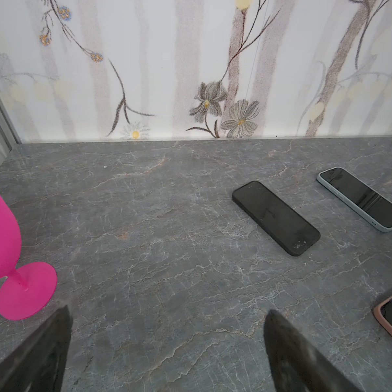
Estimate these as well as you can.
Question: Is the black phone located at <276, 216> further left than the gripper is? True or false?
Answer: false

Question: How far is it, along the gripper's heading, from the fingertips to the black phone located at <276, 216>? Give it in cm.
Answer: roughly 26.8 centimeters

